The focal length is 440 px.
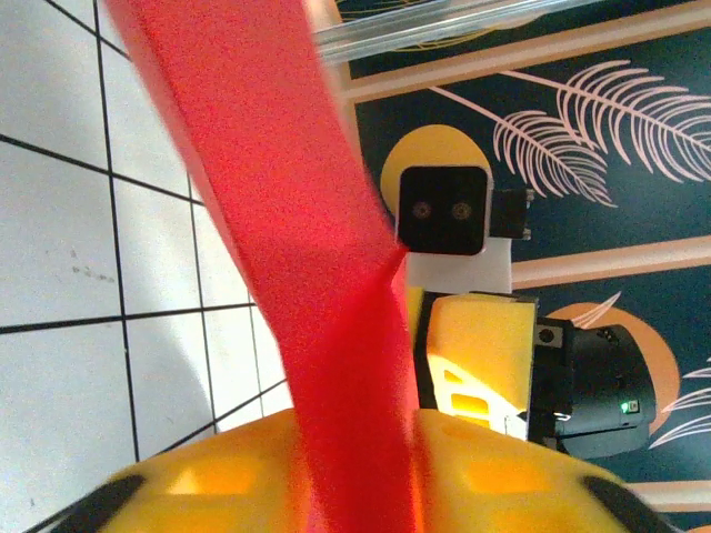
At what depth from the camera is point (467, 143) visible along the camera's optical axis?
0.715m

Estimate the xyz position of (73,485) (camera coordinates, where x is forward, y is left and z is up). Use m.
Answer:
(0.241, 0.155, -0.120)

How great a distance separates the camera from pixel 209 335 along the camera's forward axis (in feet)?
1.319

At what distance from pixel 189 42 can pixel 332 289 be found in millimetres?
50

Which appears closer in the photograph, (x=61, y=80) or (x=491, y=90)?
(x=61, y=80)

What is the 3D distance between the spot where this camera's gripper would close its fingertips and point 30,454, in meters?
0.215

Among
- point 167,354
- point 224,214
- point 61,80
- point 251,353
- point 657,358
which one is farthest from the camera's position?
point 657,358

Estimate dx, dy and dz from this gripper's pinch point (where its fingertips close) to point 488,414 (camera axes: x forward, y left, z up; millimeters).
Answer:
(40, -40, -10)

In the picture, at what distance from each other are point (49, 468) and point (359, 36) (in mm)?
711

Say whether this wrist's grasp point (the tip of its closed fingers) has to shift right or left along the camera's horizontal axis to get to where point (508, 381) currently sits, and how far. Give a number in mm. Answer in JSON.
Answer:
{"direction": "right", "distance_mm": 42}

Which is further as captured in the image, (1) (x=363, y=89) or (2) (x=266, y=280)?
(1) (x=363, y=89)

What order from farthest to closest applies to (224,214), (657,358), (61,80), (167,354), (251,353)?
(657,358) → (251,353) → (167,354) → (61,80) → (224,214)

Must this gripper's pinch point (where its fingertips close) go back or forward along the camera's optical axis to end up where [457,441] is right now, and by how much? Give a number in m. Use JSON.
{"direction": "back", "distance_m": 0.019}

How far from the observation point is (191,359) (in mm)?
367

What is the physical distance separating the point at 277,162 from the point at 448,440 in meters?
0.059

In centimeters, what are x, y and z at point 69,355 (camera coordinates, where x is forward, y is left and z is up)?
(25.0, 16.3, -5.0)

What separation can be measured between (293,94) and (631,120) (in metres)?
0.748

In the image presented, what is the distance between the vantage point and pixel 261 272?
0.253ft

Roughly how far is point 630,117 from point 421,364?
0.683m

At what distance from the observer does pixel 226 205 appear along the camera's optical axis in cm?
7.5

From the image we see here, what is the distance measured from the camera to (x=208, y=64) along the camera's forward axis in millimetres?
74

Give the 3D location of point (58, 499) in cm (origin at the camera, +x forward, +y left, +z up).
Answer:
(23.1, 15.6, -12.2)

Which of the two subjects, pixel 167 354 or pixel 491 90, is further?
pixel 491 90

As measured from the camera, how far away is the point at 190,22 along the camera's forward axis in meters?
0.072

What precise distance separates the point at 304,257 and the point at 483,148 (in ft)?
2.266

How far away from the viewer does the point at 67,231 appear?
0.853 ft

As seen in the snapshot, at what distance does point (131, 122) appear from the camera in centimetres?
33.3
